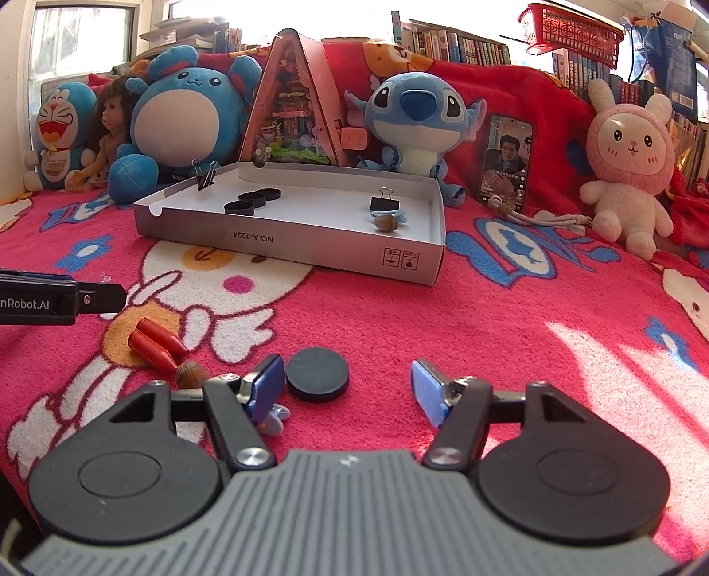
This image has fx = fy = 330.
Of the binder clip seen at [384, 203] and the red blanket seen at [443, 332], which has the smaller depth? red blanket
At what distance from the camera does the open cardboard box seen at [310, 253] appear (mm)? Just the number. 263
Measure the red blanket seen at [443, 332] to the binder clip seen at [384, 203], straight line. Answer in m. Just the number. 0.214
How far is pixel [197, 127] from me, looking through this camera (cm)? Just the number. 42.6
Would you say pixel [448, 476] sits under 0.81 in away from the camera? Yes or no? No.
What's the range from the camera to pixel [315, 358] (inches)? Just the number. 6.9
